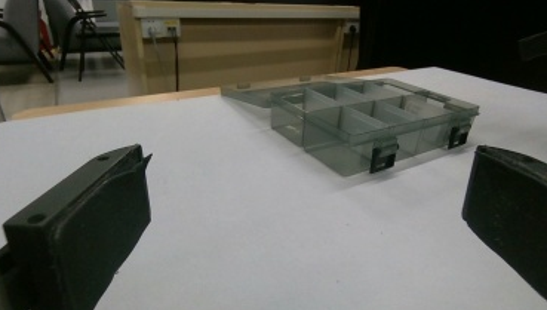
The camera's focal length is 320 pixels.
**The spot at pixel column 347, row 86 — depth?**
41.3 centimetres

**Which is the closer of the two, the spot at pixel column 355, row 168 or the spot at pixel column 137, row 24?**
the spot at pixel column 355, row 168

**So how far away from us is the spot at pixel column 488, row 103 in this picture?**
49.6 centimetres

